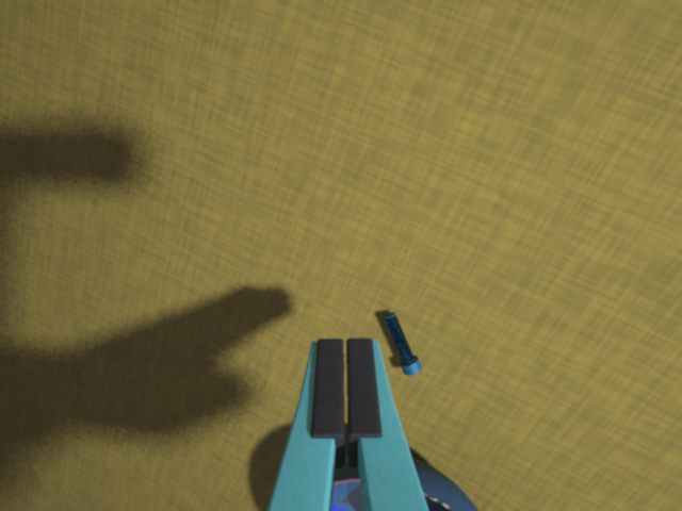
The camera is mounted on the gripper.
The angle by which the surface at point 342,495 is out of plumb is 52 degrees.
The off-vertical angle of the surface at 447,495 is 6 degrees.
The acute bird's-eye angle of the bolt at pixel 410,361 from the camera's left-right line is 66 degrees.
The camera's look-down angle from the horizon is 69 degrees.
